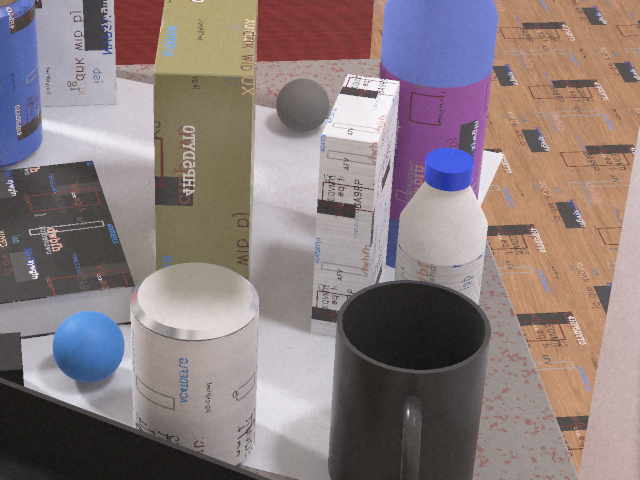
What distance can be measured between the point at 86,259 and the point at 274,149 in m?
0.242

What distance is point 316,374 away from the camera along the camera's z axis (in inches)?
42.12

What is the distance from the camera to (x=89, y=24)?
1306 mm

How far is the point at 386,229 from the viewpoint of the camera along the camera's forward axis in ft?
3.722

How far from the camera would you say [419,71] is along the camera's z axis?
108.2 centimetres

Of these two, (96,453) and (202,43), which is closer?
(96,453)

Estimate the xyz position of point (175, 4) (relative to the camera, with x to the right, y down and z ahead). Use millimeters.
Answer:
(-93, -152, 1065)

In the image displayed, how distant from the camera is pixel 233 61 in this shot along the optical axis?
1004 mm

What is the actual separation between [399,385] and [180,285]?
0.144 m

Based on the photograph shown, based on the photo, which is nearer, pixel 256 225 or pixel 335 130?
pixel 335 130

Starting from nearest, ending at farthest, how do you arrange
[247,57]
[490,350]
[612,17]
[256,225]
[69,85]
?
[247,57] → [490,350] → [256,225] → [69,85] → [612,17]

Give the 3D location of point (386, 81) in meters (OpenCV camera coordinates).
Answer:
(0.043, -0.104, 1.079)

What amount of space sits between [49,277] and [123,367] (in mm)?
81

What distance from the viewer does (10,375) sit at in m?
1.004

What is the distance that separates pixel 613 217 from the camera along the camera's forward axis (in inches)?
114.84

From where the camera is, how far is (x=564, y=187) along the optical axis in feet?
9.820

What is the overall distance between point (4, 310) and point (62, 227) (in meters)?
0.092
